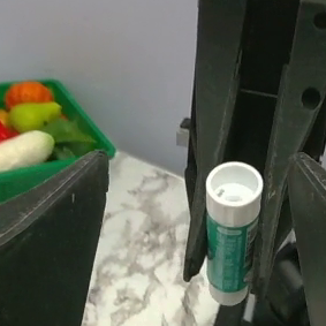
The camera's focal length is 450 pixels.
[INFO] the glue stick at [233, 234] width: 1.7cm.
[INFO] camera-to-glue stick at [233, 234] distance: 15.7cm.
